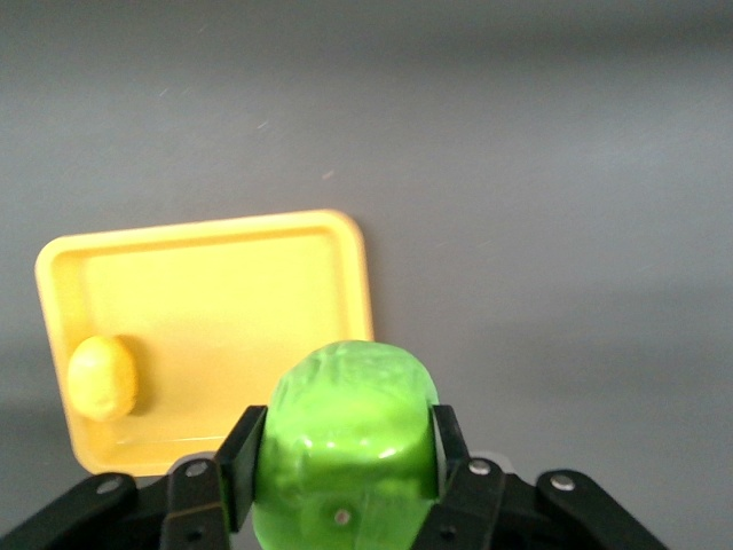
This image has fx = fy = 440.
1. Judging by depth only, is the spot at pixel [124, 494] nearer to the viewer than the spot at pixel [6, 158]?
yes
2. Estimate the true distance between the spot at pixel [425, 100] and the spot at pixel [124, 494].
around 16.4 inches
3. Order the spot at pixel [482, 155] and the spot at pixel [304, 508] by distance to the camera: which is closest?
the spot at pixel [304, 508]
